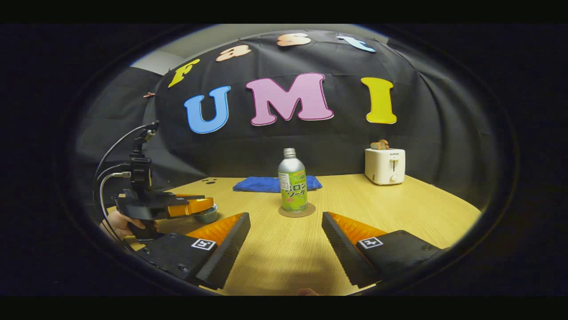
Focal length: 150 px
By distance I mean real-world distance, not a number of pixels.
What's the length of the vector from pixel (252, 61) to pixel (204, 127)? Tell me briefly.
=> That's roughly 48cm.
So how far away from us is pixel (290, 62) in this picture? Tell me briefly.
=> It's about 52cm away.
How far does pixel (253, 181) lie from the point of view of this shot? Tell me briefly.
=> The camera is 63cm from pixel (253, 181).
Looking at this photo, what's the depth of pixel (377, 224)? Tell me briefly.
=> Somewhere near 23cm.
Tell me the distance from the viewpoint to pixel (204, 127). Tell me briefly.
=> The depth is 63cm.
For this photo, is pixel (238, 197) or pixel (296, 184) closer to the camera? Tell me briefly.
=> Pixel (296, 184) is the nearer one.
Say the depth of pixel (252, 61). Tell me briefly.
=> It's 53cm away.
